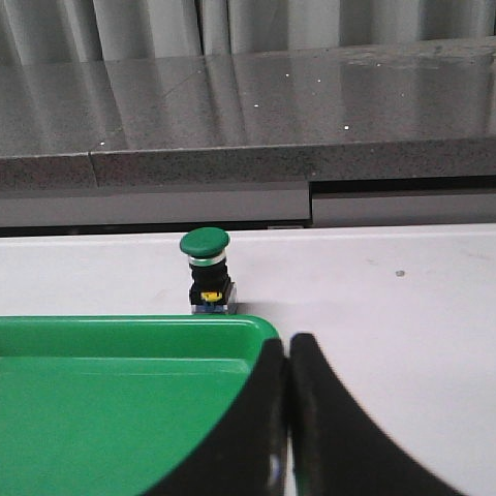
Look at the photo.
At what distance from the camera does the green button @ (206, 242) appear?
The camera is 38.4 cm from the green button @ (206, 242).
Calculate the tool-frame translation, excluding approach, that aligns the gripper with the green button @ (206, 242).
Aligning the claw with the green button @ (206, 242) in the tool frame takes 6.4 cm left and 6.8 cm down.
